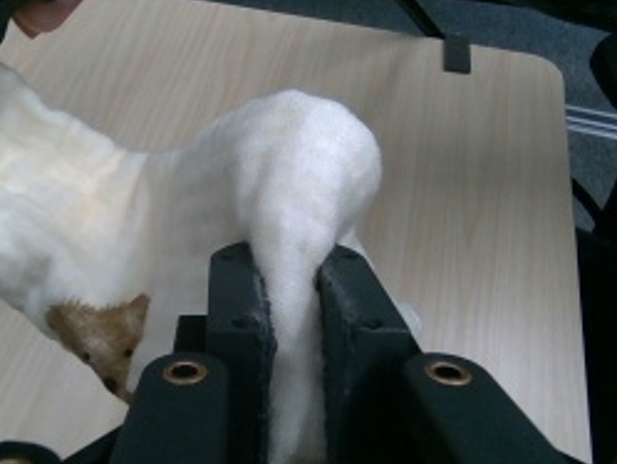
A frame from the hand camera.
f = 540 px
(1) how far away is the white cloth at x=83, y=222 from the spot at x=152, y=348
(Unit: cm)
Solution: 5.3 centimetres
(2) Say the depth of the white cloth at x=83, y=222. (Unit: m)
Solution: 0.157 metres
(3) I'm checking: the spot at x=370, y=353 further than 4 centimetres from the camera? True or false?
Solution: true
